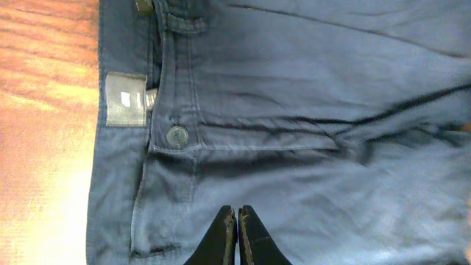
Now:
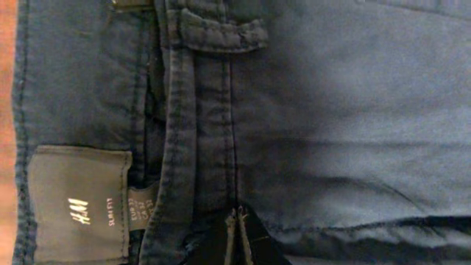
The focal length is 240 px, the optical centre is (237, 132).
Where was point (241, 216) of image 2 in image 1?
on the gripper
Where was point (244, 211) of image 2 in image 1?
on the gripper
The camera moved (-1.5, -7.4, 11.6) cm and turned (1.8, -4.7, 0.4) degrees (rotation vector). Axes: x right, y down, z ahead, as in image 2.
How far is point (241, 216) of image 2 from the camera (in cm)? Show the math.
Same point in image 1: it moves with the camera, so can't triangulate
Depth by eye ≈ 8.4 cm
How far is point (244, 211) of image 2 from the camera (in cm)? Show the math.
Same point in image 1: it moves with the camera, so can't triangulate
Depth by eye ≈ 8.7 cm
